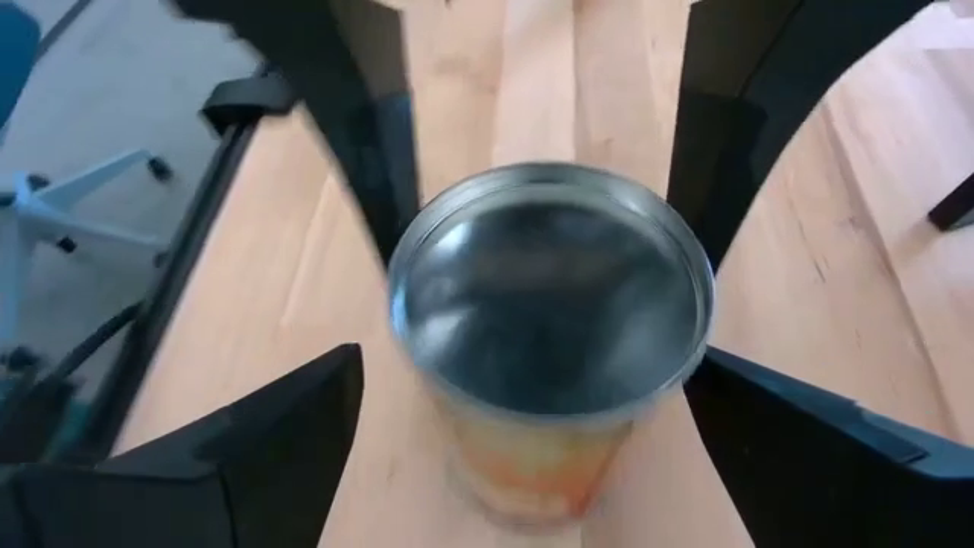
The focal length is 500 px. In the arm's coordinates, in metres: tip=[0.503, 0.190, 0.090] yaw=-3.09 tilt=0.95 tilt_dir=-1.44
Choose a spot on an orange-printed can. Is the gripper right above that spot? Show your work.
Orange-printed can: at (553, 276)
Going straight down, the gripper lands at: (539, 463)
Error right in the picture ≈ 0.006 m
Error up in the picture ≈ 0.010 m
Picture right, in the arm's axes = (cos(yaw), sin(yaw)) = (cos(-3.09), sin(-3.09)) = (-0.999, -0.052)
Picture up, in the arm's axes = (-sin(yaw), cos(yaw)) = (0.052, -0.999)
Move = error right × picture right + error up × picture up = 0.006 × (-0.999, -0.052) + 0.010 × (0.052, -0.999) = (-0.005, -0.010) m
Goal = tip + move = (0.503, 0.190) + (-0.005, -0.010) = (0.498, 0.180) m
Distance to move = √((-0.005)² + (-0.010)²) = 0.011 m
Lined up (within 0.02 m)? 0.011 < 0.02, so yes
